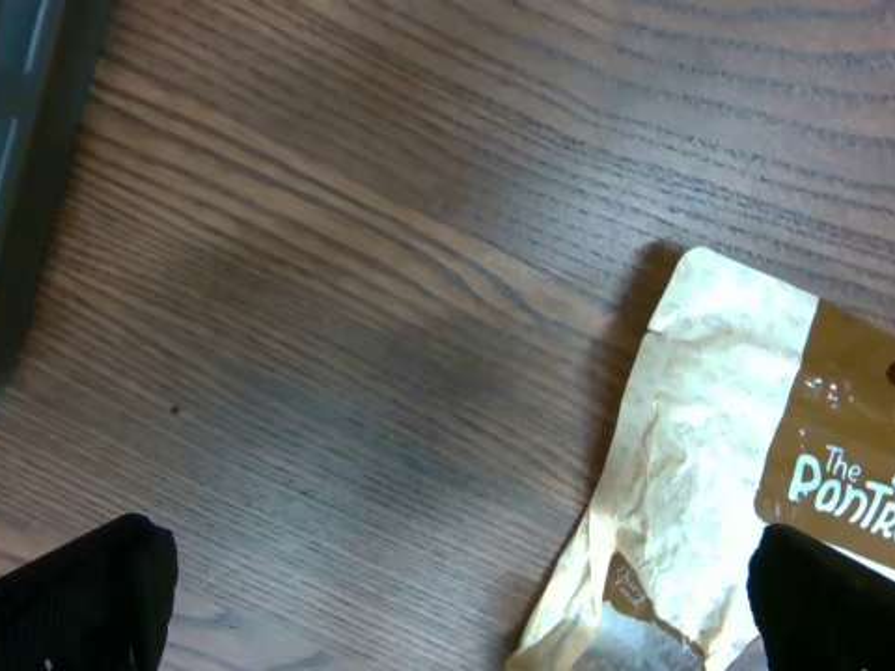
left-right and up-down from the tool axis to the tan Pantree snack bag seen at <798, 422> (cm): right by 9.9, then down by 2.5
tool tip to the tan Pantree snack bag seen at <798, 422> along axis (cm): 7.3
